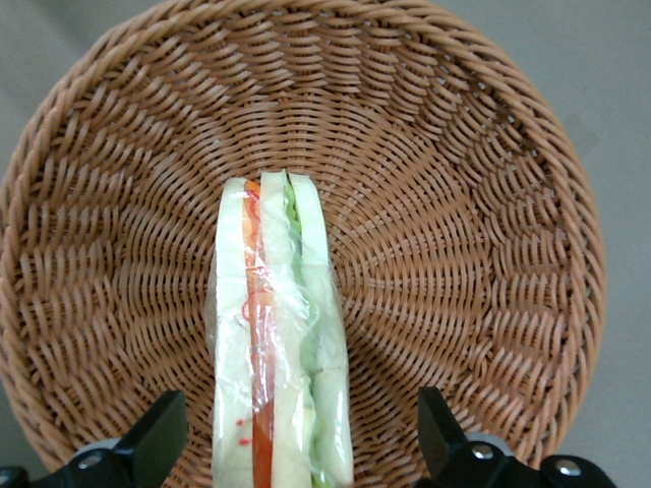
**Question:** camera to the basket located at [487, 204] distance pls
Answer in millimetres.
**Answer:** 220 millimetres.

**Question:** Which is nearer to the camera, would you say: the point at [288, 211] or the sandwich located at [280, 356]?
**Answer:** The sandwich located at [280, 356].

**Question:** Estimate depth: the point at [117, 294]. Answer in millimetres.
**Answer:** 232 millimetres.

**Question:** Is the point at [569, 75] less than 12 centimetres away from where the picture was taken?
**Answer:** No.

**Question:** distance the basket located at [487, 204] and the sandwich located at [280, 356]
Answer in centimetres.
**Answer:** 14.7 centimetres.

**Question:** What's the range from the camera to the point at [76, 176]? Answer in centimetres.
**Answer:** 20.1 centimetres.

